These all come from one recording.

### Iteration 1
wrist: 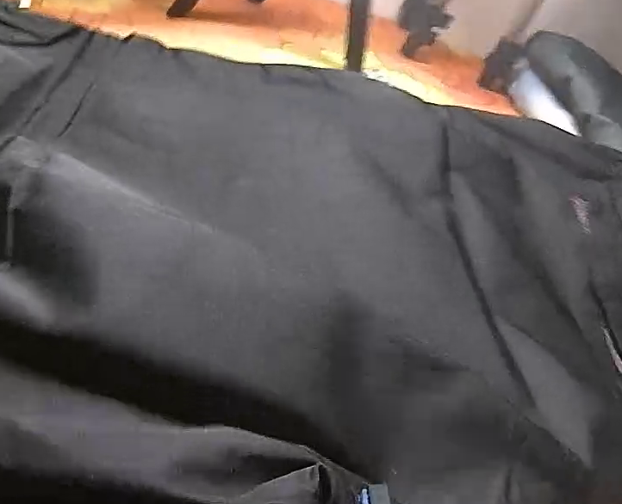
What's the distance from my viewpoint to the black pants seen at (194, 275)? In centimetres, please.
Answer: 12.0 centimetres
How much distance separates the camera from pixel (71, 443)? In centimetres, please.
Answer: 8.8 centimetres

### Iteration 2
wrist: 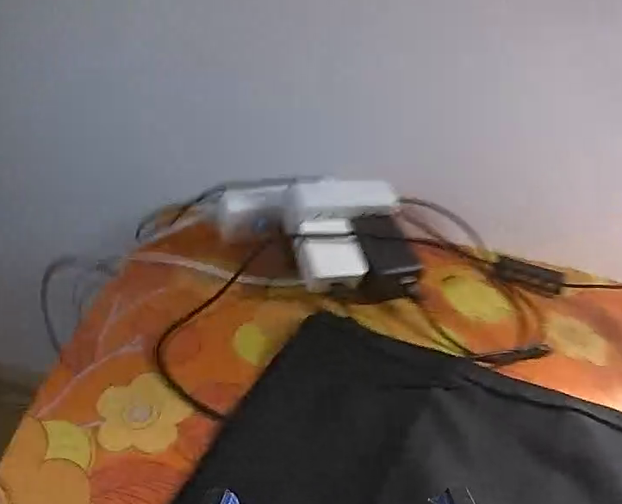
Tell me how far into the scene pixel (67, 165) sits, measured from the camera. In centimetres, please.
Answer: 50.1 centimetres
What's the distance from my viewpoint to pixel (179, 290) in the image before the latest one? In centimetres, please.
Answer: 11.6 centimetres
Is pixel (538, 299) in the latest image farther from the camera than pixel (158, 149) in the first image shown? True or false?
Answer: true
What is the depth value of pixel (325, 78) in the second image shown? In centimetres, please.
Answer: 42.8 centimetres
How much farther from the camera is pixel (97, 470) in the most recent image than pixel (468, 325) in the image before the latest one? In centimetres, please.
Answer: 9.3 centimetres
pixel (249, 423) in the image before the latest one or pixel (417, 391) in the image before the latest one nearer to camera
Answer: pixel (249, 423) in the image before the latest one
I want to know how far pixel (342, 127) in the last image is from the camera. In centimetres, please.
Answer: 44.9 centimetres
